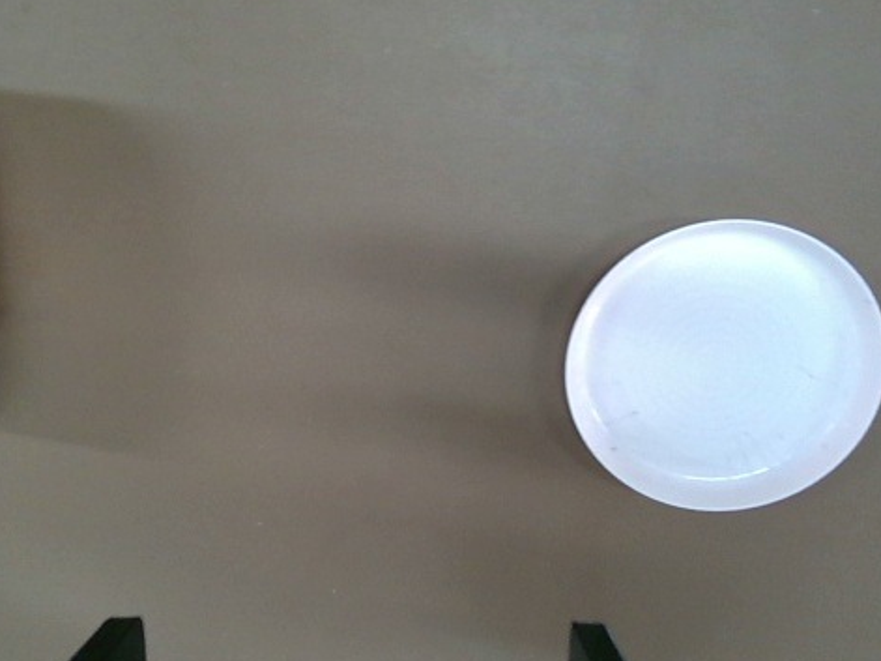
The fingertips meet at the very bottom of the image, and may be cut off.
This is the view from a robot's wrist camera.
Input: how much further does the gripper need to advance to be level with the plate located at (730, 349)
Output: 11.3 inches forward.
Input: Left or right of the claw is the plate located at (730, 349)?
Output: For the plate located at (730, 349), it's right.
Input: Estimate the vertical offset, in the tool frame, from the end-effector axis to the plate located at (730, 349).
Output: The gripper should go 1.7 inches up.
